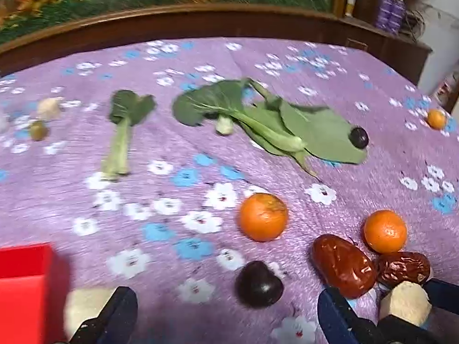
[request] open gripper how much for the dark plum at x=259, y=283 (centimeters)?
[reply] Approximately 2.8 centimeters.
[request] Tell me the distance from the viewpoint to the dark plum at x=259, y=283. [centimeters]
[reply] Estimated at 15.3 centimeters.
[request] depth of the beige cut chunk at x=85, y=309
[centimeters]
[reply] Looks like 12.6 centimeters.
